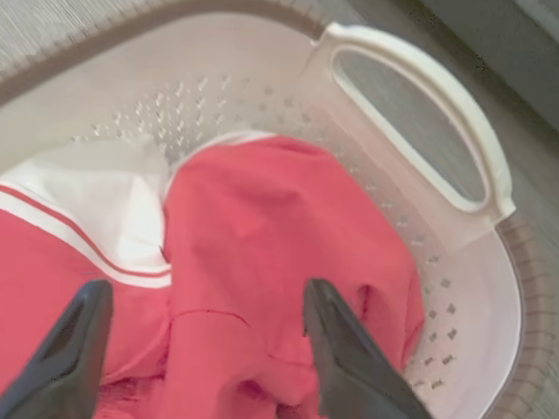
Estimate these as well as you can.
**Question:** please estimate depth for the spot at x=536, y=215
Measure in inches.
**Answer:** Depth: 16.4 in.

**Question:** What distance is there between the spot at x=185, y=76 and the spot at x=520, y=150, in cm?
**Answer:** Roughly 31.1 cm.

